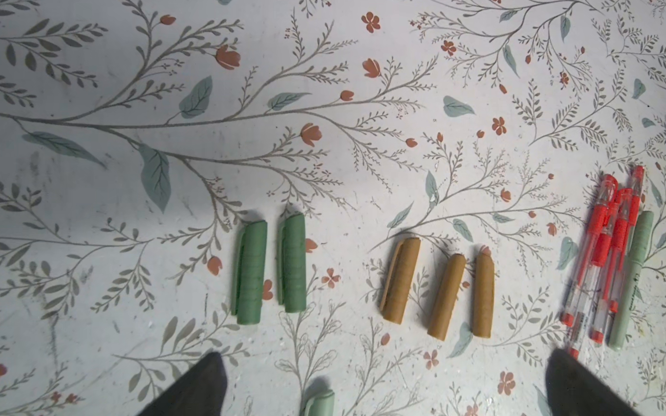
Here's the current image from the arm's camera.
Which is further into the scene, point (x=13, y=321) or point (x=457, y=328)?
Point (x=457, y=328).
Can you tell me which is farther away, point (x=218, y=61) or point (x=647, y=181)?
Point (x=647, y=181).
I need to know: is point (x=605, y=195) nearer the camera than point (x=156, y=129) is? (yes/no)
No.
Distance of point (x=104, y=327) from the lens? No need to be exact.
0.20 meters.
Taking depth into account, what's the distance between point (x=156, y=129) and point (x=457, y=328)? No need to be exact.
0.24 meters.
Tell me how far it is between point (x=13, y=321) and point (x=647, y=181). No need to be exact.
0.52 meters.
